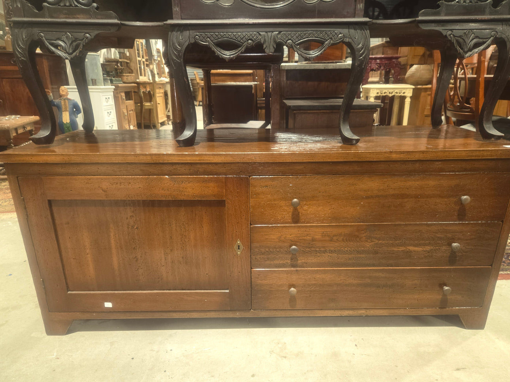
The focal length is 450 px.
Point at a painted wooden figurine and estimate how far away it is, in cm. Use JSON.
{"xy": [66, 110], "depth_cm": 302.5}
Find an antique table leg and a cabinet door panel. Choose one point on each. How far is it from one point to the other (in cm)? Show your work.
Antique table leg: at (356, 77), depth ~ 130.3 cm
Cabinet door panel: at (141, 242), depth ~ 134.9 cm
Gap in the image plane ~ 78.9 cm
Depth gap = 134.9 - 130.3 = 4.6 cm
Straight-line distance = sqrt(gap in the image plane**2 + depth gap**2) = sqrt(78.9**2 + 4.6**2) = 79.0 cm
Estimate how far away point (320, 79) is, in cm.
269.1
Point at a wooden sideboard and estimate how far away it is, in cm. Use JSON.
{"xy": [264, 222], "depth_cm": 131.9}
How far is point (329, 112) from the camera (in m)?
2.202
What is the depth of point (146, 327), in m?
1.492
